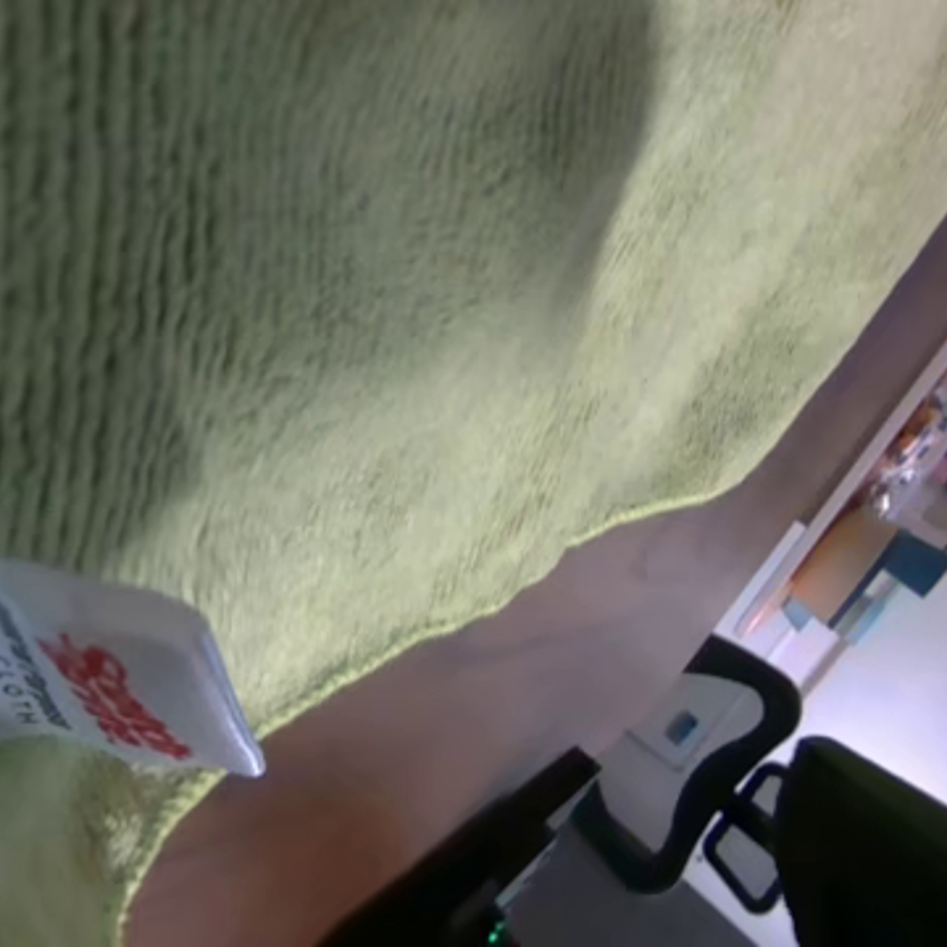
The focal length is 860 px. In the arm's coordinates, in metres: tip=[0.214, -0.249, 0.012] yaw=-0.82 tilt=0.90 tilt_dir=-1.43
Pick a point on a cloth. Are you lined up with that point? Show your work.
Cloth: pixel (214, 293)
Spot straight below the gripper: (233, 619)
Offset right in the image ~ 0.008 m, after correcting for the viewing angle (in raw pixels, the point is left of the landing spot)
Offset up in the image ~ 0.047 m
Image right, in the arm's axes = (cos(yaw), sin(yaw)) = (cos(-0.82), sin(-0.82)) = (0.682, -0.731)
Image up, in the arm's axes = (-sin(yaw), cos(yaw)) = (0.731, 0.682)
Move = offset right * image right + offset up * image up = 0.008 * (0.682, -0.731) + 0.047 * (0.731, 0.682) = (0.040, 0.026) m
Target = tip + move = (0.214, -0.249) + (0.040, 0.026) = (0.254, -0.223) m
Length of the move = sqrt(0.040**2 + 0.026**2) = 0.048 m
Lined up (within 0.02 m)? 0.048 >= 0.02, so no
